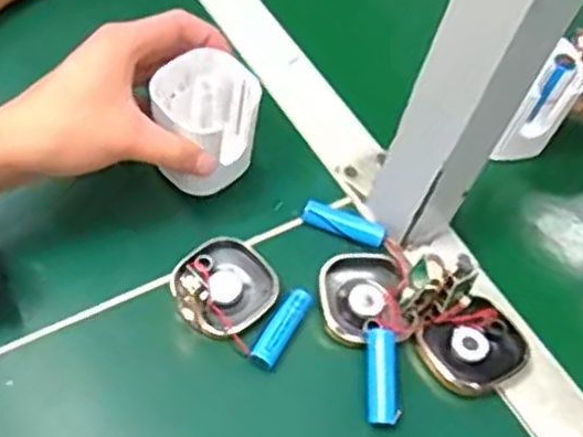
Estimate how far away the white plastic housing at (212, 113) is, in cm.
44.3
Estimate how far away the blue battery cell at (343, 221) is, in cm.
45.7
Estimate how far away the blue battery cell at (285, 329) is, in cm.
42.2
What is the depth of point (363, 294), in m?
0.427
